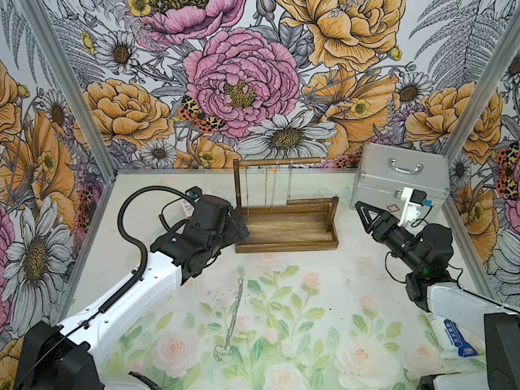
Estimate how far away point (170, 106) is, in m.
1.074
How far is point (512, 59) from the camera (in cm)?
92.5
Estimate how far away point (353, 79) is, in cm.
100.8
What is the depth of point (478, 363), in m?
0.826
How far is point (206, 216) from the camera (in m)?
0.619
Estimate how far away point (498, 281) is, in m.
0.987
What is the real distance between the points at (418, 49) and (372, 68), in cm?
12.4
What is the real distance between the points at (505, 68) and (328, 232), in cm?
66.1
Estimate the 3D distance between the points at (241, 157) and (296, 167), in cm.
20.9
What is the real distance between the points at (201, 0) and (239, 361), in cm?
88.3
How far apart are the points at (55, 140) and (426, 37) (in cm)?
103.9
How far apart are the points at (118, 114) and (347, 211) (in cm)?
79.5
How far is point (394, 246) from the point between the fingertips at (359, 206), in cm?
13.2
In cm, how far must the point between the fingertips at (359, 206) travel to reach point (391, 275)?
17.8
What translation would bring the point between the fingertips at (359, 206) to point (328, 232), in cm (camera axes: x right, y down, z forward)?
-3.3, 8.4, 22.0
